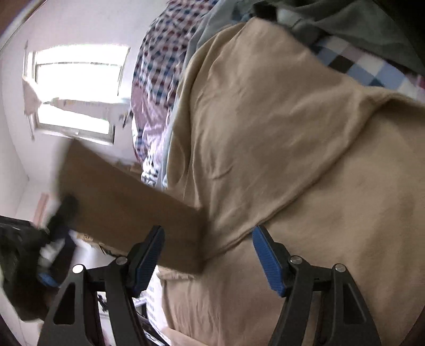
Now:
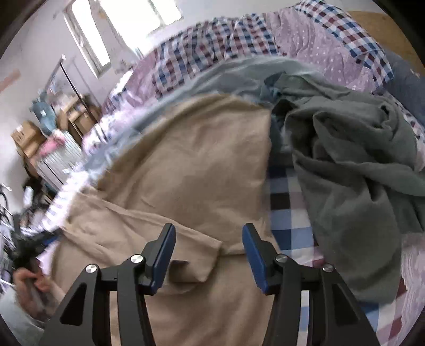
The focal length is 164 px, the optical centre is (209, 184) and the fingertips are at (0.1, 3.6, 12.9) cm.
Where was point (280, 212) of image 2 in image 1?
[351, 70]
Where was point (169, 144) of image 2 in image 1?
[199, 107]
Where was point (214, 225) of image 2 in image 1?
[307, 124]
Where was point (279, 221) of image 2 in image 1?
[359, 77]
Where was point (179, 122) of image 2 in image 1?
[194, 87]
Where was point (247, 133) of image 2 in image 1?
[253, 36]
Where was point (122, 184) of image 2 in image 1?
[187, 188]
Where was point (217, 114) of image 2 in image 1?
[218, 52]
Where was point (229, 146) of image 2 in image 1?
[251, 53]
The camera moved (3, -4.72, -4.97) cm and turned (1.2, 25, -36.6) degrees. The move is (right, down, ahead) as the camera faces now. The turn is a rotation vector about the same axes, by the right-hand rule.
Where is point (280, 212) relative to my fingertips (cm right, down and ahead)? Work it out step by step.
Same point in image 1: (351, 70)
Lens distortion: large, but it has little effect on this depth
Corrected for the turn = (351, 70) rotated by (-1.2, -25, 36.6) degrees = (284, 163)
Shift in y = 163 - 212 = -49 px
Pixels from centre = 163 - 184 = -21 px
Depth = (focal length × move down - pixels from centre × move ahead) / shift = (164 × (-4.72) - (-21) × (-4.97)) / (-49) = (-774.08 - 104.37) / (-49) = -878.45 / (-49) = 17.9 cm
Right of the camera ≈ 8.4 cm
Down from the camera ≈ 3.2 cm
Offset = (right, down, depth) - fingertips = (8.4, 3.2, 17.9) - (0.1, 3.6, 12.9) = (8.3, -0.4, 5.0) cm
Would closing now pinch that exact spot? no
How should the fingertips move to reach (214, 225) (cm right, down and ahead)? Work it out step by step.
Same point in image 1: (307, 124)
Lens distortion: large, but it has little effect on this depth
Corrected for the turn = (307, 124) rotated by (-1.2, -25, 36.6) degrees = (241, 176)
Shift in y = 176 - 225 = -49 px
Pixels from centre = 176 - 184 = -8 px
Depth = (focal length × move down - pixels from centre × move ahead) / shift = (164 × (-4.72) - (-8) × (-4.97)) / (-49) = (-774.08 - 39.76) / (-49) = -813.84 / (-49) = 16.6 cm
Right of the camera = (x - centre x) × depth / focal length = (214 - 209) × 16.6 / 164 = 0.5 cm
Down from the camera = (y - centre y) × depth / focal length = (225 - 184) × 16.6 / 164 = 4.2 cm
Offset = (right, down, depth) - fingertips = (0.5, 4.2, 16.6) - (0.1, 3.6, 12.9) = (0.4, 0.6, 3.7) cm
Would closing now pinch that exact spot? no
